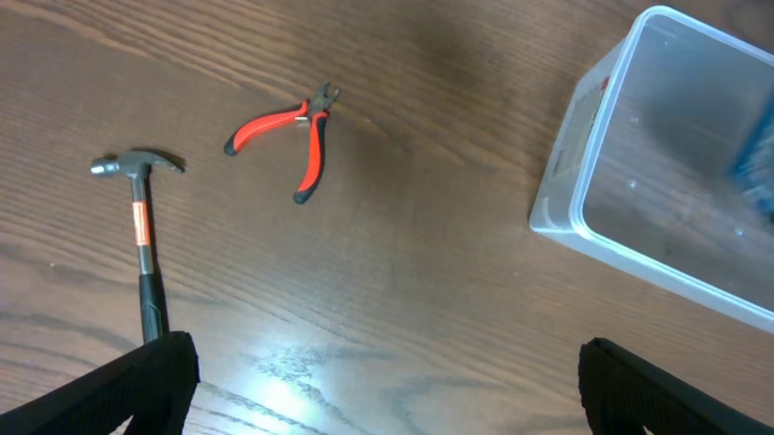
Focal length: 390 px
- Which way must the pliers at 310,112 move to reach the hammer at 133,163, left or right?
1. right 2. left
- 2
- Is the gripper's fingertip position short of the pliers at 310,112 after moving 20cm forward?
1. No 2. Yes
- 2
